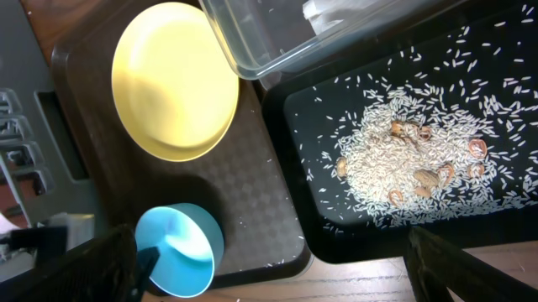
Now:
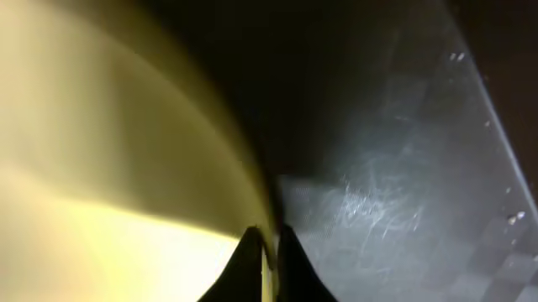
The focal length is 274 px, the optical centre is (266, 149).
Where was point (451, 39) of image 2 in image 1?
[251, 107]
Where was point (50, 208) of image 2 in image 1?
[155, 131]
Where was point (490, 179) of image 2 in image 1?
[262, 147]
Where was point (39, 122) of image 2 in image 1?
[161, 107]
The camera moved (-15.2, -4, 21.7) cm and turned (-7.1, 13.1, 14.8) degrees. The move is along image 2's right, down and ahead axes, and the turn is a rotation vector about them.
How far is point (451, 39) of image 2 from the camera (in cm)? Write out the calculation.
Same point in image 1: (251, 107)
Lens distortion: small
Without the rotation = (251, 107) rotated by (7.1, -13.1, -14.8) degrees = (170, 83)
Shift in x = 170 - 451 = -281 px
Pixels from centre = 170 - 266 = -96 px
Depth = (focal length * move right - pixels from centre * move ahead) / shift = (274 * (-15.2) - (-96) * 21.7) / (-281) = (-4164.8 - (-2083.2)) / (-281) = -2081.6 / (-281) = 7.4 cm
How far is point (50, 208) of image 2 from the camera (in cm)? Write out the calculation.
Same point in image 1: (155, 131)
Lens distortion: small
Without the rotation = (155, 131) rotated by (7.1, -13.1, -14.8) degrees = (66, 134)
Shift in y = 134 - 208 = -74 px
Pixels from centre = 134 - 149 = -15 px
Depth = (focal length * move down - pixels from centre * move ahead) / shift = (274 * (-4) - (-15) * 21.7) / (-74) = (-1096 - (-325.5)) / (-74) = -770.5 / (-74) = 10.4 cm
